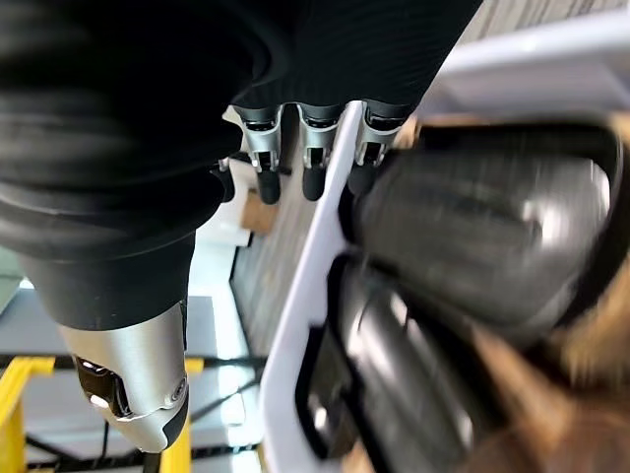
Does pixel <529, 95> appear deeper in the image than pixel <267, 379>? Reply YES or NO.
NO

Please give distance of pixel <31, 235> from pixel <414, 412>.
30.0 centimetres

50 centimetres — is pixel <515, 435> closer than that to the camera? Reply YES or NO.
YES

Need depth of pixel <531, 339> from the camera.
20.1 centimetres

